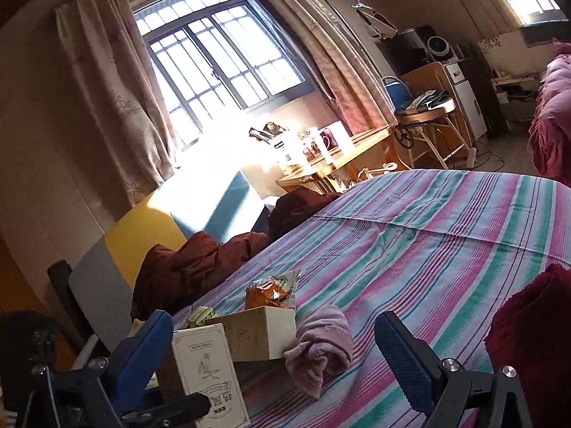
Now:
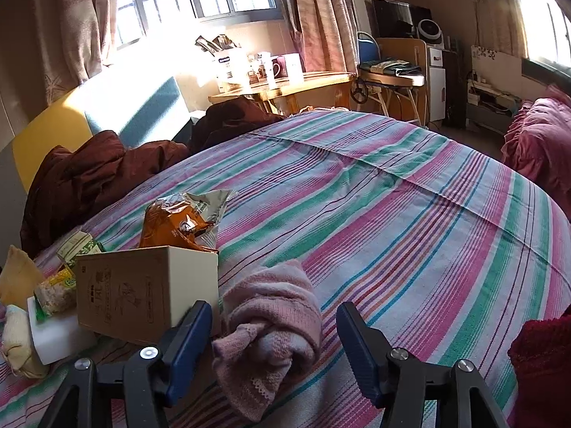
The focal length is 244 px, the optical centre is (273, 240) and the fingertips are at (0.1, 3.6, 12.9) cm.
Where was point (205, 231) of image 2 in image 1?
[286, 298]
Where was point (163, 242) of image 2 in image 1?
[261, 305]
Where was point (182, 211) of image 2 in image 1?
[270, 287]
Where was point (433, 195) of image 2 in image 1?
[442, 236]
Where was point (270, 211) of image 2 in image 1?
[330, 277]
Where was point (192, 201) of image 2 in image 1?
[276, 280]
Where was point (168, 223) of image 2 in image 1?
[262, 296]
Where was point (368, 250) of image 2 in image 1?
[390, 290]
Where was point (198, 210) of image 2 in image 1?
[280, 285]
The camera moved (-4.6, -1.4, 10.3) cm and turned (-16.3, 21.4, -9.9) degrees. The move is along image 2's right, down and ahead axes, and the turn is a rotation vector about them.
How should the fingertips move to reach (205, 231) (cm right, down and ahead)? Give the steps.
Match in image 1: (286, 298)
Lens distortion: too large to triangulate
Depth ≈ 16.8 cm
Right of the camera = (x − centre x) × depth ÷ focal length = (205 − 273) × 16.8 ÷ 244 = -4.7 cm
Down from the camera = (y − centre y) × depth ÷ focal length = (231 − 240) × 16.8 ÷ 244 = -0.6 cm
Offset = (right, down, depth) − fingertips = (-4.7, -0.6, 16.8) − (0.1, 3.6, 12.9) = (-4.8, -4.2, 3.9) cm
Between the fingers? no
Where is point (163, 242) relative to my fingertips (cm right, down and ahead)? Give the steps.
Match in image 1: (261, 305)
Lens distortion: too large to triangulate
Depth ≈ 15.9 cm
Right of the camera ≈ -7.7 cm
Down from the camera ≈ 0.1 cm
Offset = (right, down, depth) − fingertips = (-7.7, 0.1, 15.9) − (0.1, 3.6, 12.9) = (-7.8, -3.5, 3.0) cm
Between the fingers? no
